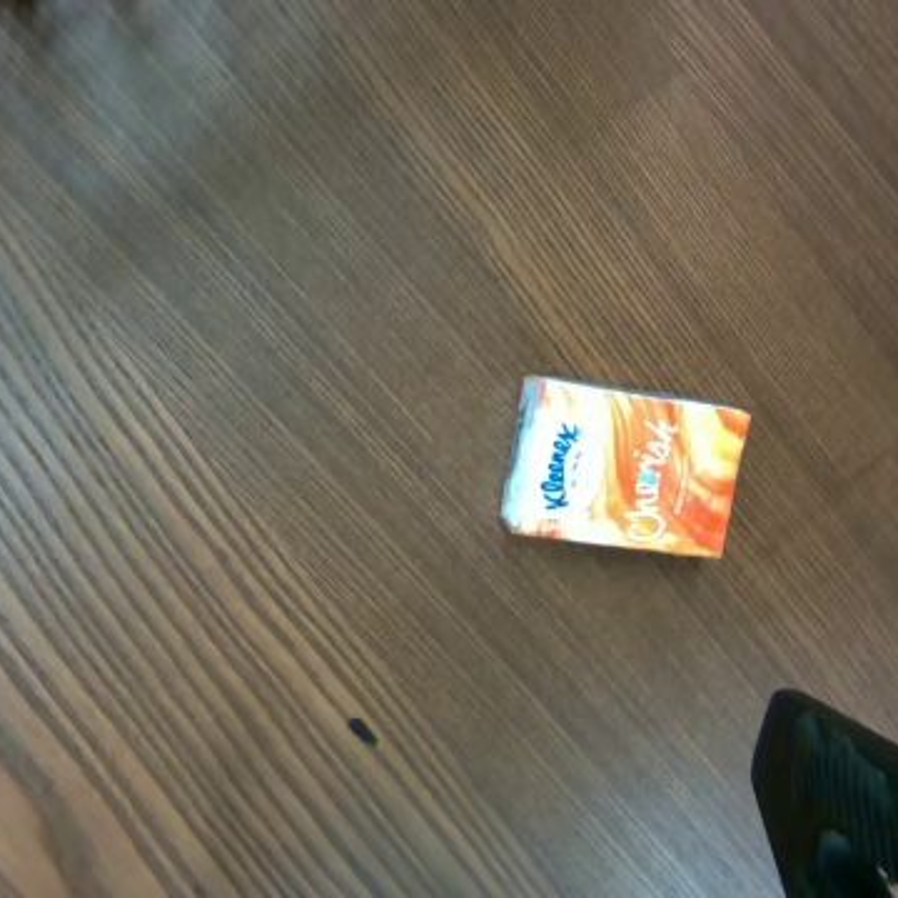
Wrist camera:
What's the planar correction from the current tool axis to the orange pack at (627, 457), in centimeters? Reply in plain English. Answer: Aligning the claw with the orange pack at (627, 457) in the tool frame takes 9 cm to the right and 5 cm down.
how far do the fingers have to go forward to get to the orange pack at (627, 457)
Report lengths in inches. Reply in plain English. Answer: The forward offset of the orange pack at (627, 457) from the gripper's fingertips along the approach axis is 7 in.
